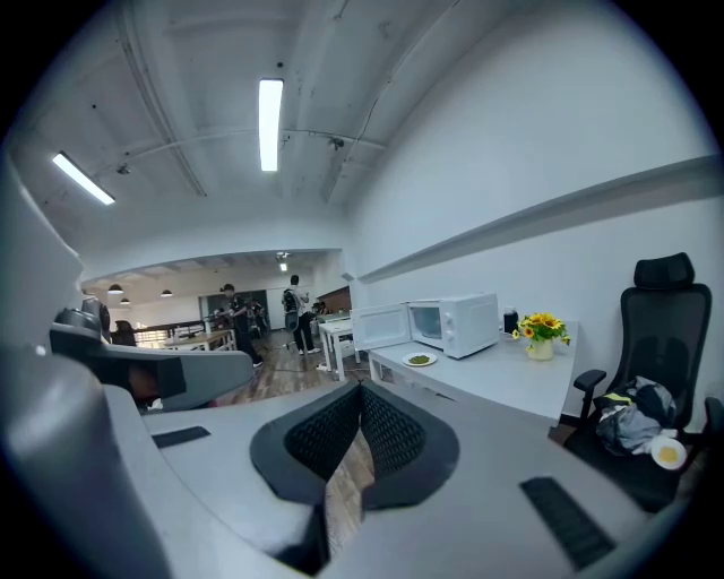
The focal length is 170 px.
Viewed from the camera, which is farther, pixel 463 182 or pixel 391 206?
pixel 391 206

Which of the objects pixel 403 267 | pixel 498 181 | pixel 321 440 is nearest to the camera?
pixel 321 440

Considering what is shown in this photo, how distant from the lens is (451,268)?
1546 mm

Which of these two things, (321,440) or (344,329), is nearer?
(321,440)

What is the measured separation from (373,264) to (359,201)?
1.24 metres

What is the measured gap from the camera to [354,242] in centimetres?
326.2

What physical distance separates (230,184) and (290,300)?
8.328ft

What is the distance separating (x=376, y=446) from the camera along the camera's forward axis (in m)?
0.08

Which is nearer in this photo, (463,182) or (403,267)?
(463,182)

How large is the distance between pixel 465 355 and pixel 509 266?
2.888ft

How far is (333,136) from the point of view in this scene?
5.366 feet

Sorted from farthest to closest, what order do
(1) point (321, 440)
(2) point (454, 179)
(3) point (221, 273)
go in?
(3) point (221, 273), (2) point (454, 179), (1) point (321, 440)

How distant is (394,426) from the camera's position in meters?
0.08

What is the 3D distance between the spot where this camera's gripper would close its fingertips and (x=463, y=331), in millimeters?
692

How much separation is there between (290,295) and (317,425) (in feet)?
11.86

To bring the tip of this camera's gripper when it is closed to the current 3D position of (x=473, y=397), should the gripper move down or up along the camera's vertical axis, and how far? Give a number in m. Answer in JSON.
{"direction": "down", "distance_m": 0.255}

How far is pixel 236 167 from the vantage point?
205.2 centimetres

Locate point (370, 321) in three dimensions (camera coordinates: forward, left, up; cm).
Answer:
(101.6, -5.1, -17.0)

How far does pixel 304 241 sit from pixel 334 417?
132.86 inches

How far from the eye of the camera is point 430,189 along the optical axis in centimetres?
145.4

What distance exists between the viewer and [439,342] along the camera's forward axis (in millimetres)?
798

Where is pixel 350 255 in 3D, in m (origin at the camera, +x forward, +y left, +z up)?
(3.436, 0.242, 0.783)

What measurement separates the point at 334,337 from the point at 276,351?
3.04 metres

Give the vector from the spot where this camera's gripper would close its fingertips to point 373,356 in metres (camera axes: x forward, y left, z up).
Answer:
(0.904, -0.080, -0.335)

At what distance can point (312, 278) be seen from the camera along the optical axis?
5734 millimetres

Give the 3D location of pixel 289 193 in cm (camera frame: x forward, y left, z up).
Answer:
(291.5, 141.8, 193.7)

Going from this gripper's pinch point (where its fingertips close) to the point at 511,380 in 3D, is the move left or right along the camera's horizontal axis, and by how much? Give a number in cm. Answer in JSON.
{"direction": "right", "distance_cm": 47.9}
